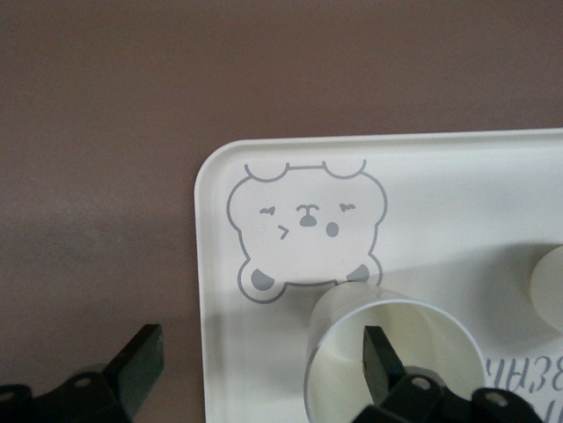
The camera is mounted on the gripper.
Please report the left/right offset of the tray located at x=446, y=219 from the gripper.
Right by 0.116m.
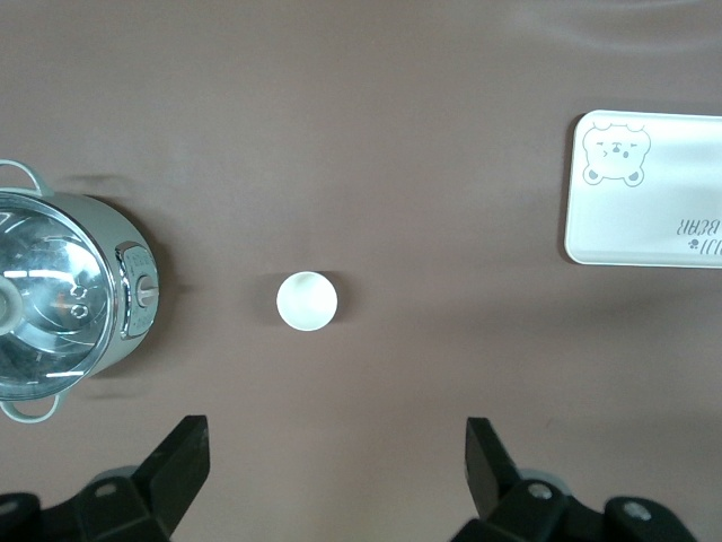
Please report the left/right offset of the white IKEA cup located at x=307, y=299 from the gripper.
Left by 0.064m.
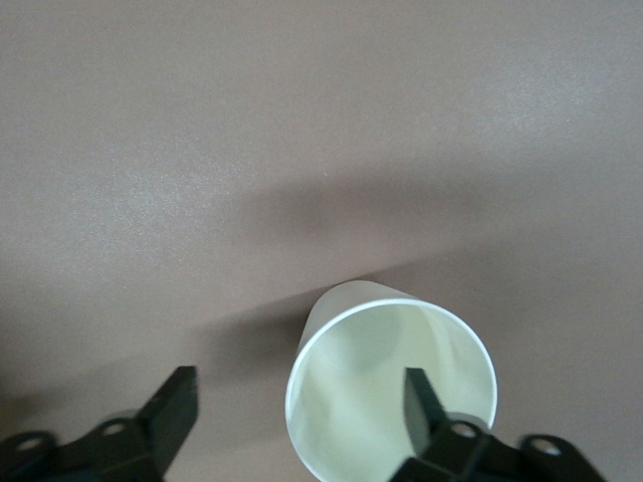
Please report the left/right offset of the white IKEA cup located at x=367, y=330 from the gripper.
Right by 0.034m.
